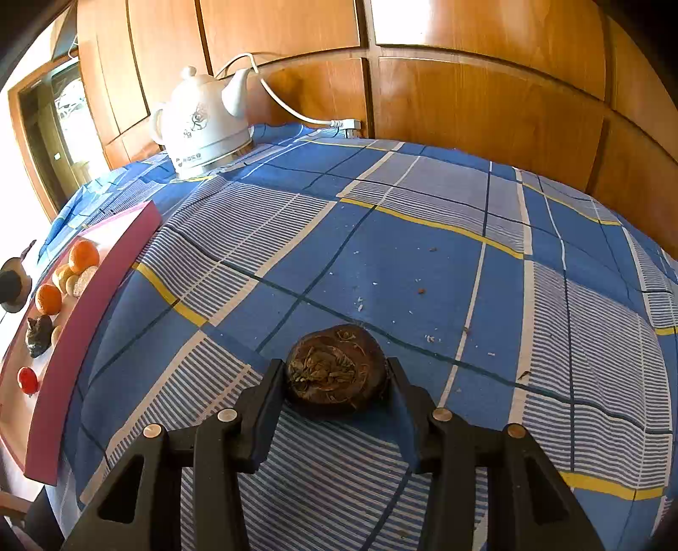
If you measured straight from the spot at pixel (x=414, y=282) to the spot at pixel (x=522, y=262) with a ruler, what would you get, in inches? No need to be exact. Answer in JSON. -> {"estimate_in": 4}
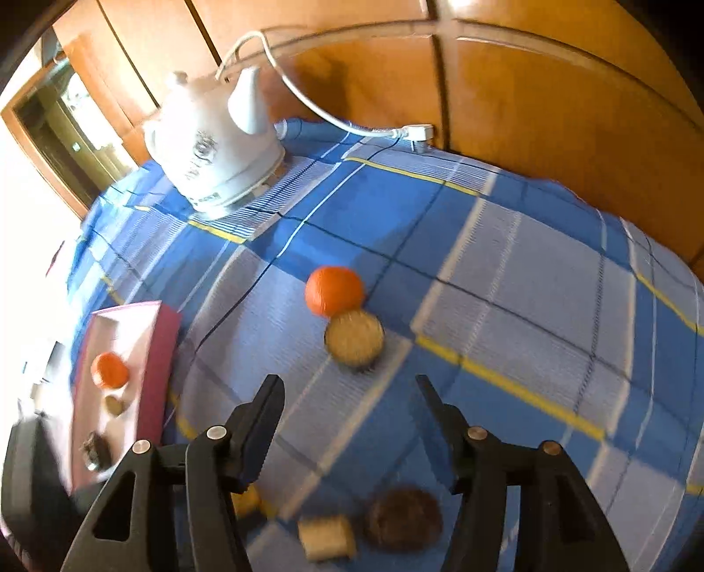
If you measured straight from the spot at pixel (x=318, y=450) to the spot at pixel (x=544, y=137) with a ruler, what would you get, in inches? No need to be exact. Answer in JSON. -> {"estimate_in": 14}
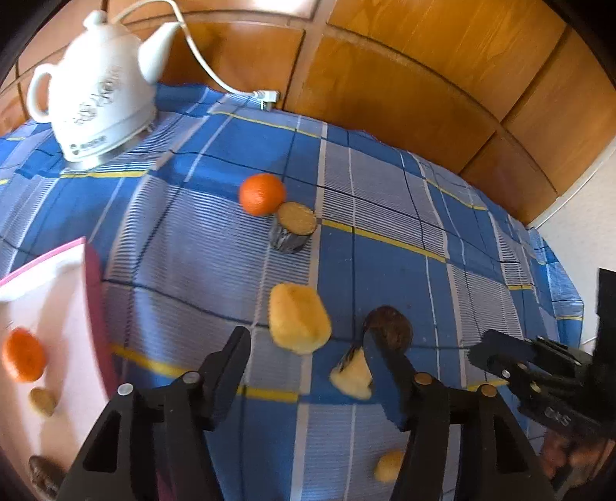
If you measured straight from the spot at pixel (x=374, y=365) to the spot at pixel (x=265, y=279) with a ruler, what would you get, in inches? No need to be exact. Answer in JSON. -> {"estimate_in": 4}
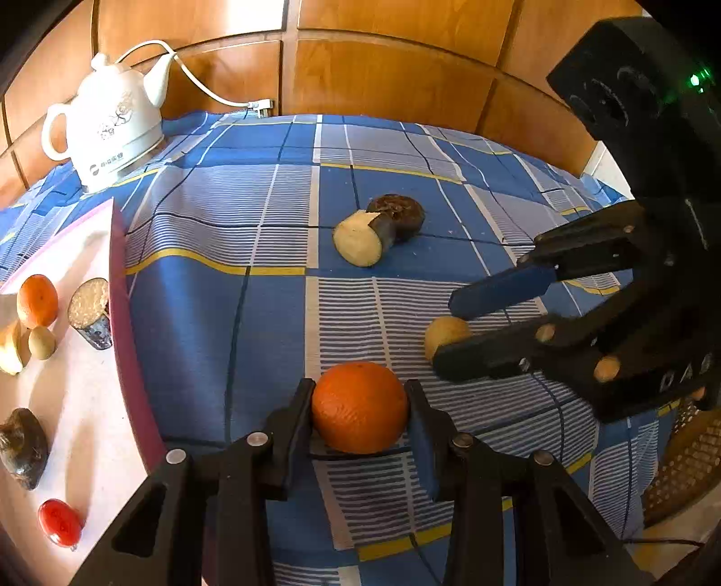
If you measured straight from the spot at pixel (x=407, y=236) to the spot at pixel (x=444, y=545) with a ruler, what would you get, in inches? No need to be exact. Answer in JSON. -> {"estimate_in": 8}
